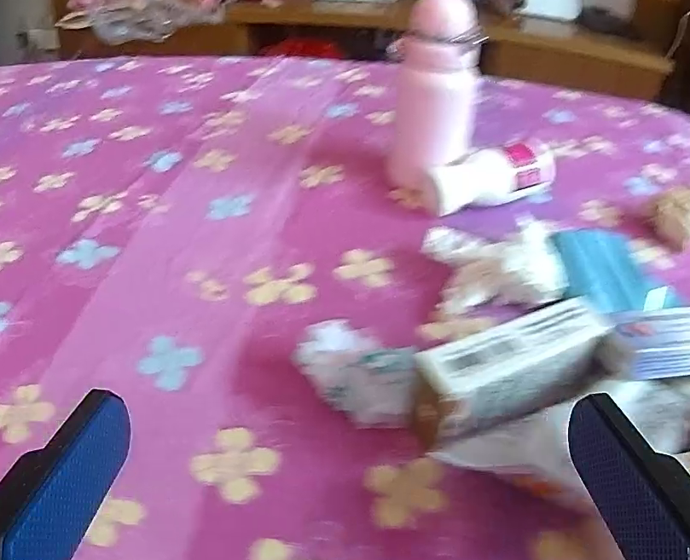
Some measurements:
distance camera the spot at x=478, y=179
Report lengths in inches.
approximately 16.0 in
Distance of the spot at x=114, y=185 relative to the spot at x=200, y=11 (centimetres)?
approximately 105.7 cm
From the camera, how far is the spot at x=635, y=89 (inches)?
approximately 51.1 in
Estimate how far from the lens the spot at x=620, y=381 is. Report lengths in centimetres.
approximately 23.4 cm
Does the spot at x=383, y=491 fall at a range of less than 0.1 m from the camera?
no
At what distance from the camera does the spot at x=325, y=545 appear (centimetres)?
approximately 21.0 cm
